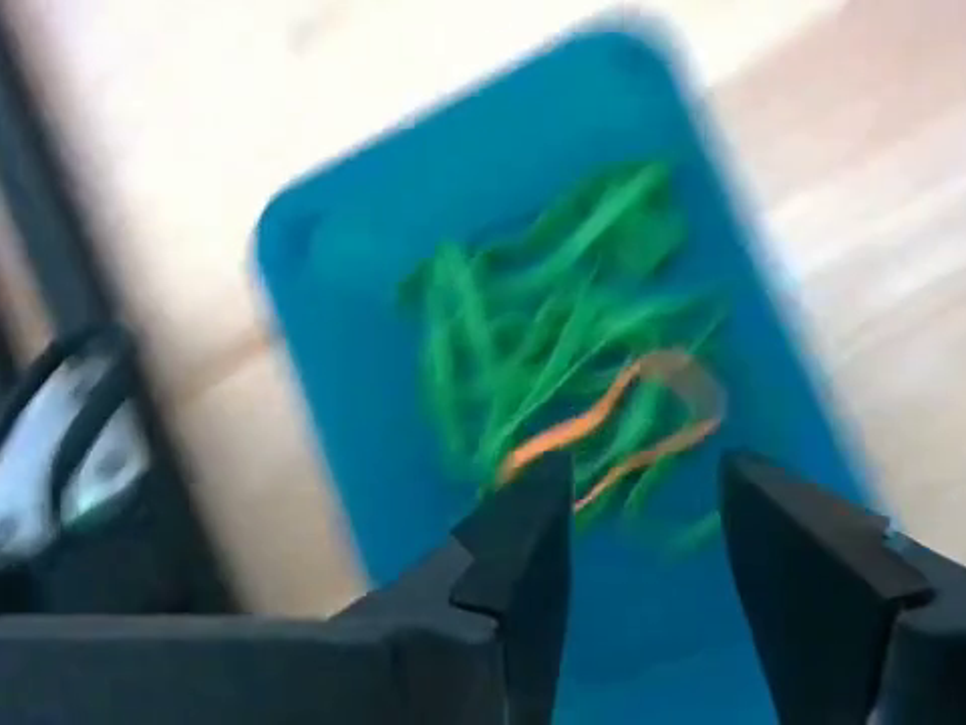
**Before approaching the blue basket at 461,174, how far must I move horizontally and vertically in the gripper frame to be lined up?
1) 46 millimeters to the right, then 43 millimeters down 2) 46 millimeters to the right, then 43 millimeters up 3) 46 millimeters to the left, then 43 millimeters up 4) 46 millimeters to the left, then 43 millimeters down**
3

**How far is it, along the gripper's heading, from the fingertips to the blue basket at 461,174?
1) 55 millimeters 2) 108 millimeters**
2

